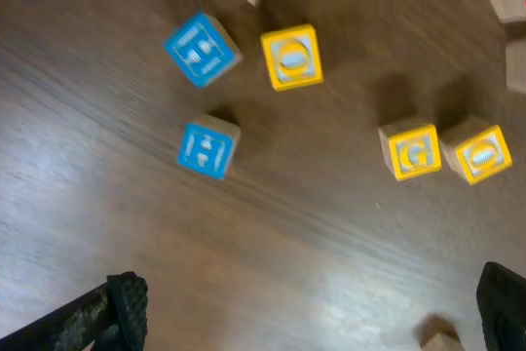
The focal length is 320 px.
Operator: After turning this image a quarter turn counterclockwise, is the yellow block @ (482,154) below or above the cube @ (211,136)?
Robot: Above.
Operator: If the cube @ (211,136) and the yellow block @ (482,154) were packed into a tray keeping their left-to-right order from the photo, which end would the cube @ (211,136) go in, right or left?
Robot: Left.
